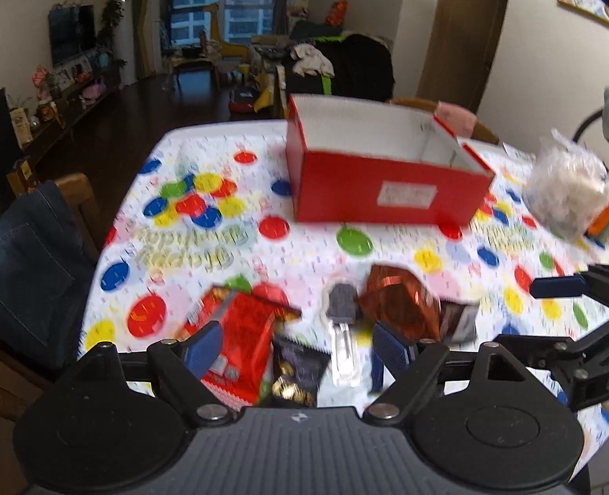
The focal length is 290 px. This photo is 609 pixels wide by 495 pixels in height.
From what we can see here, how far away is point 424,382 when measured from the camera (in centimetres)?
7.0

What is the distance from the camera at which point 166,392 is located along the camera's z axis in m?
0.07

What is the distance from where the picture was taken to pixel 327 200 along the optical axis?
357 mm

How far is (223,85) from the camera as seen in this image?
10.292 ft

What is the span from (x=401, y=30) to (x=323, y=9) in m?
1.92

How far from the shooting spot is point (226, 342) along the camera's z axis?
0.23 meters

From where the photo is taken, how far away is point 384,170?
1.066 feet

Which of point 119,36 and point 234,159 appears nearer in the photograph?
point 234,159

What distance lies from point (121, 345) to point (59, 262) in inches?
11.09

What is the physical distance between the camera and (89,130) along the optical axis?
217.7cm

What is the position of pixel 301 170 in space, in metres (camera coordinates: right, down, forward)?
(-0.003, -0.087, 0.324)

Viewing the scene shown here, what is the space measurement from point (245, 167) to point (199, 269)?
22.2 cm

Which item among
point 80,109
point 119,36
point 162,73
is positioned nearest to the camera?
point 80,109

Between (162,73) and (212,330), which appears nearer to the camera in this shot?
(212,330)

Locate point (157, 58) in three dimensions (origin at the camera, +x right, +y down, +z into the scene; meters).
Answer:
(-2.282, -2.987, 3.468)

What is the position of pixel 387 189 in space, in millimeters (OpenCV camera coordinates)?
(103, -72, 348)

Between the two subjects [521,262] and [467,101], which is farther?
[467,101]

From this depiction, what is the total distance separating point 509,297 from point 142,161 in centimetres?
214.7

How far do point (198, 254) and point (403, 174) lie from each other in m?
0.26

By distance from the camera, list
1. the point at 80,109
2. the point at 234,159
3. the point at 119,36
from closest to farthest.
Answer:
the point at 234,159
the point at 80,109
the point at 119,36

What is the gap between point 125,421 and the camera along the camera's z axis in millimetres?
47

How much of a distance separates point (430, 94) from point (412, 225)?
2.30 m

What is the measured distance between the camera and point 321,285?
31.5 centimetres
